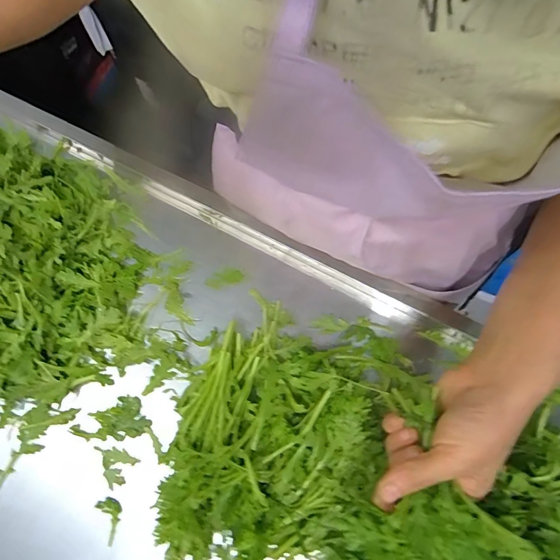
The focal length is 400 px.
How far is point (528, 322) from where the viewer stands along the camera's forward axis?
0.937 feet

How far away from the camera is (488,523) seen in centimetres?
26.3

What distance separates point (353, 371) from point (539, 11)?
0.306 metres

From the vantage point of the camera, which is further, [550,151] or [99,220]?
[99,220]

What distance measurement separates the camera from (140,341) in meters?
0.414

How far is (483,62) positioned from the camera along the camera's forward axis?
18.4cm

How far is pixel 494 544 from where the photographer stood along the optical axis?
0.254 meters

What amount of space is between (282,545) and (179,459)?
4.48 inches

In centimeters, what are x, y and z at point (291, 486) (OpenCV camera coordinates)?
(0.8, 18.3, 35.1)

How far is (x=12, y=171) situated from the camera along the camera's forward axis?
1.375ft

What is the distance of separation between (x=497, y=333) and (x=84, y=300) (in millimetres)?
376

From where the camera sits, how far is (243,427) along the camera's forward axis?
361 millimetres

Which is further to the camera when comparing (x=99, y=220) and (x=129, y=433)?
(x=99, y=220)

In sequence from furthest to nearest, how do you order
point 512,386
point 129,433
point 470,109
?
point 129,433
point 512,386
point 470,109

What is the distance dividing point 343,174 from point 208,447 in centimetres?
25.1

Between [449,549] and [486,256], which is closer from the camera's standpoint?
[449,549]

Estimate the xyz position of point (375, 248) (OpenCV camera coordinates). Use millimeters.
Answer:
(79, -27, 360)

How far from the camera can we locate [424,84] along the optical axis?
20.1 centimetres

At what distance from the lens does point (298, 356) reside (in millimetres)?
391

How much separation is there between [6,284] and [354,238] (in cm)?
33.6

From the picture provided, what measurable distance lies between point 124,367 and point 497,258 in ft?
1.270

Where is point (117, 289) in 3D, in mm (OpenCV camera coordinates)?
(-178, 11, 416)

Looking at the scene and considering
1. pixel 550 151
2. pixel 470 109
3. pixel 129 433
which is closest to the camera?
pixel 470 109
